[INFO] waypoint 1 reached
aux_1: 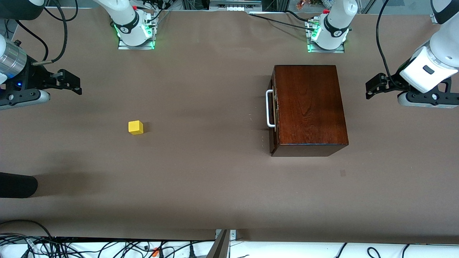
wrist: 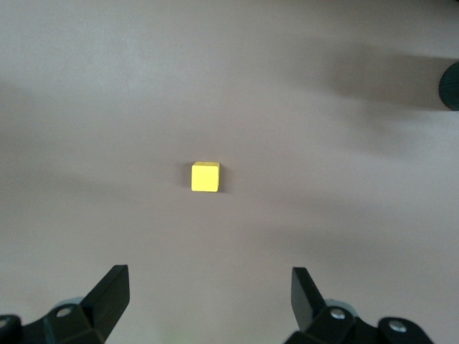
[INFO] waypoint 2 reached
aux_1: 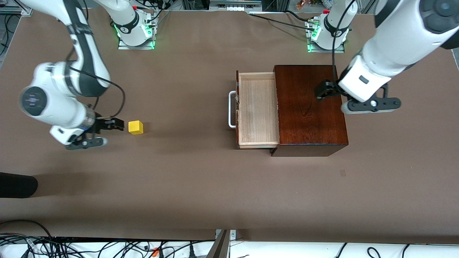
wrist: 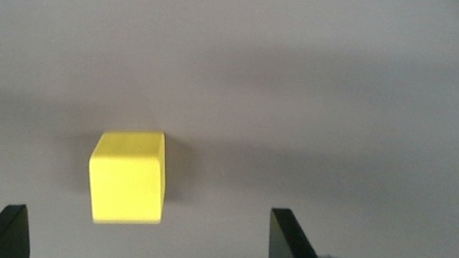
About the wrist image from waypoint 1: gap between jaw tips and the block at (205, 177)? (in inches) roughly 14.4 inches
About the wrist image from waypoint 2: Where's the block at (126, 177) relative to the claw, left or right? left
